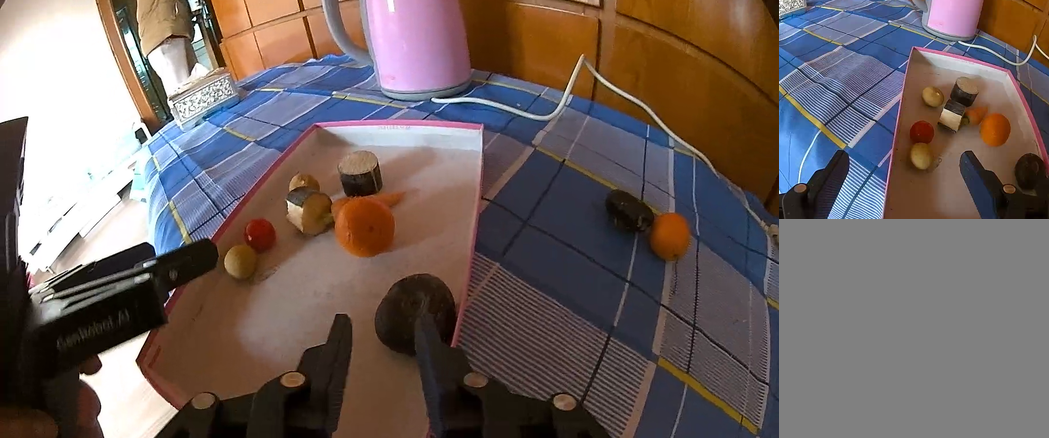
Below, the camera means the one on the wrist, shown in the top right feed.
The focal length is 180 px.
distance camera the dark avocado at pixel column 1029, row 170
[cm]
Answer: 16.0
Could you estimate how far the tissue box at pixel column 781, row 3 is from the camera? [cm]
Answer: 34.9
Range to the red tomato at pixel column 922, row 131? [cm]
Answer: 17.8
